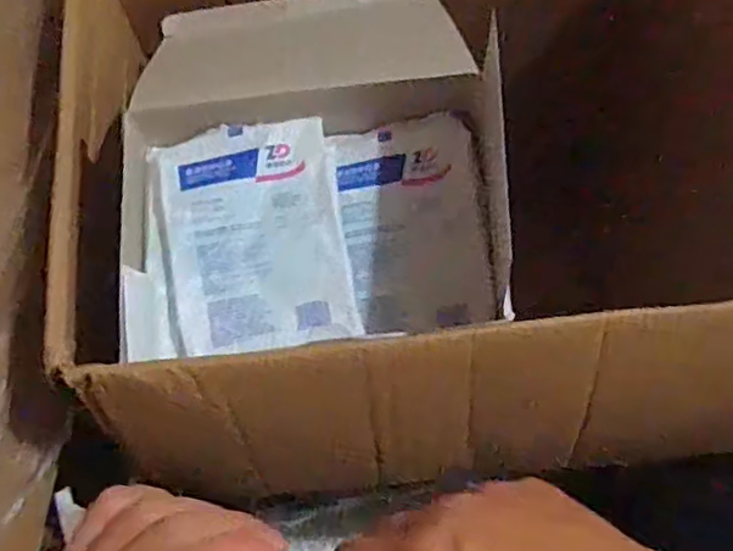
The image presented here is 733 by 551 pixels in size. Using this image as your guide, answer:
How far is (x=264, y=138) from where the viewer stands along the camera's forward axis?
1.828ft

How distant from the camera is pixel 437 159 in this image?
1.876 feet

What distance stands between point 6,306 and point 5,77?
7.75 inches

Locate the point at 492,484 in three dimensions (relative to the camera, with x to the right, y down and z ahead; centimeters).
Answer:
(4.7, 7.8, 27.3)

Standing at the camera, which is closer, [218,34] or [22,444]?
[22,444]

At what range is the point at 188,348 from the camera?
0.520 meters

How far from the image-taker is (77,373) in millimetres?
455

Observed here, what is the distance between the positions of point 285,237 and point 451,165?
0.141 m

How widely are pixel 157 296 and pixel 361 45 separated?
34.4 centimetres

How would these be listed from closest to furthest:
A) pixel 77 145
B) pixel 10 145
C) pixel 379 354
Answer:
pixel 379 354, pixel 77 145, pixel 10 145

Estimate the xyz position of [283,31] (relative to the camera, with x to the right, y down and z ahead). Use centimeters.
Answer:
(-8.1, -23.8, 71.5)

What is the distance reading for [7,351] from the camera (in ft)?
1.810

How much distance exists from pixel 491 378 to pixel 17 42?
48.1 centimetres

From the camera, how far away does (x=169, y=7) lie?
698mm

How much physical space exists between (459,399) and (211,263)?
200 millimetres

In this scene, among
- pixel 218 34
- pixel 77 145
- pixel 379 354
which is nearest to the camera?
pixel 379 354

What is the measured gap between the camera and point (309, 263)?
1.738 feet

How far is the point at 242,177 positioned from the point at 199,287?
3.50 inches

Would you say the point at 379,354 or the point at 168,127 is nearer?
the point at 379,354

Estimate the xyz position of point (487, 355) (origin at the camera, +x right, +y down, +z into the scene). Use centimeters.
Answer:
(7.8, 5.2, 47.3)

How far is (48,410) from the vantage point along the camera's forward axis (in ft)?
1.868

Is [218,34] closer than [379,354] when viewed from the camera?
No

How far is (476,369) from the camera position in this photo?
48.0cm
